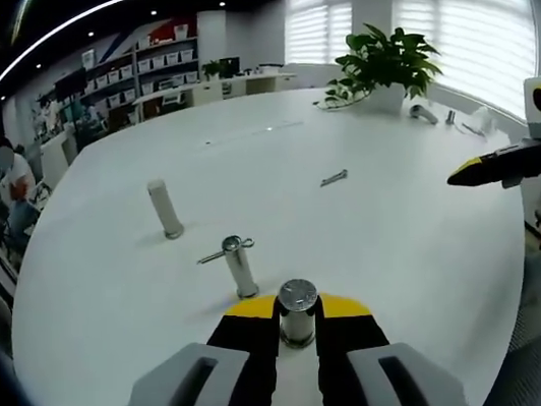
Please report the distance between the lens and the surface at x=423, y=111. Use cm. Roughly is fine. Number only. 62
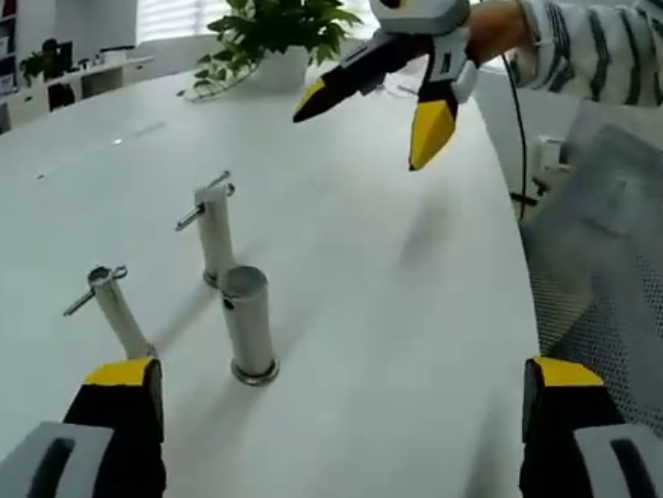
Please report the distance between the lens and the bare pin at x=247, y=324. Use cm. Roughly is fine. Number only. 13
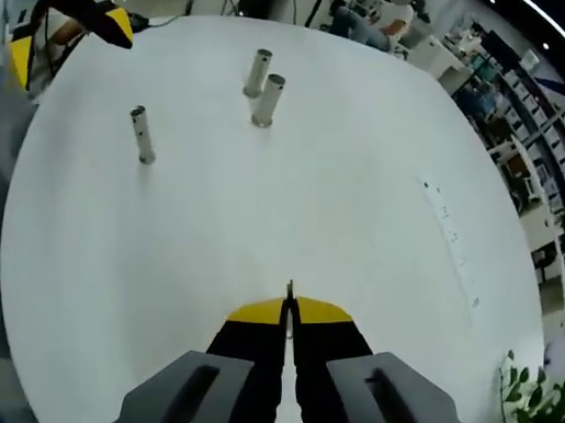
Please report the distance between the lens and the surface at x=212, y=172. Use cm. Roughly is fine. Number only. 22
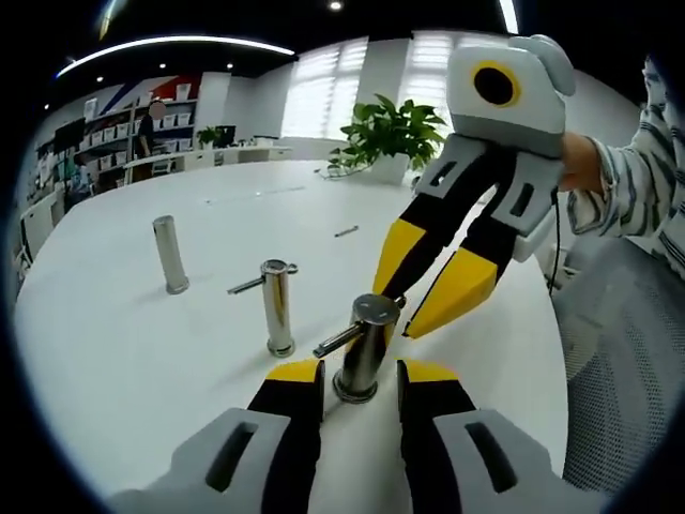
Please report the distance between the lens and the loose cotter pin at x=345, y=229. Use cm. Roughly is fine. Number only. 33
